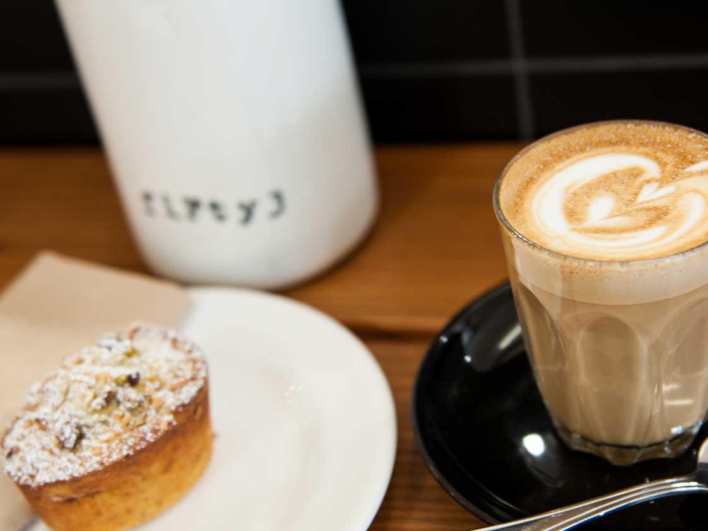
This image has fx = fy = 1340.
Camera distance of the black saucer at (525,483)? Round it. 0.43m.
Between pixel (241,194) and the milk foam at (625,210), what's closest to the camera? The milk foam at (625,210).
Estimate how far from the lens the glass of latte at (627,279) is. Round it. 0.39m.
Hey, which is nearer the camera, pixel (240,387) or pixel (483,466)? Pixel (483,466).
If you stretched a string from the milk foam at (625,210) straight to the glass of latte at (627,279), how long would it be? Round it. 0.03m.
